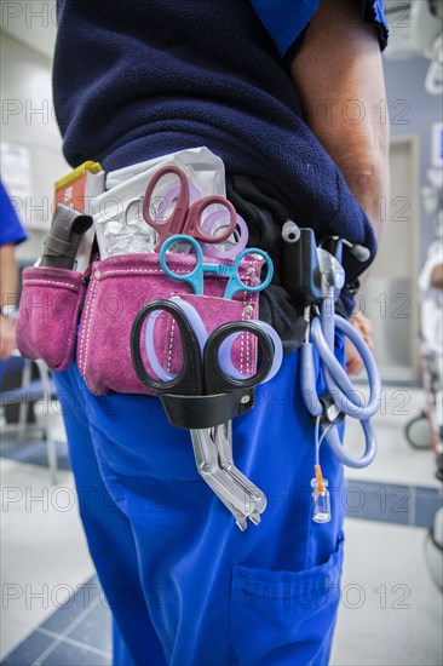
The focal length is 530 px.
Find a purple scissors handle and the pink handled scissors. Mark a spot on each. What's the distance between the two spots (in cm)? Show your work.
Purple scissors handle: pixel (202, 342), depth ≈ 36.4 cm
Pink handled scissors: pixel (185, 212), depth ≈ 40.4 cm
Gap across the image ≈ 10.0 cm
Depth gap = 40.4 - 36.4 = 4.0 cm
Total distance = √(gap across the image² + depth gap²) = √(10.0² + 4.0²) = 10.8 cm
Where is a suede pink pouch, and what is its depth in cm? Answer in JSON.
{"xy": [126, 303], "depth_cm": 40.7}
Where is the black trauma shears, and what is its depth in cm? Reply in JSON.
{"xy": [211, 395], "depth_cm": 36.3}
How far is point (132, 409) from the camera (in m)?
0.428
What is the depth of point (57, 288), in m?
0.484
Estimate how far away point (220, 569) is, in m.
0.435
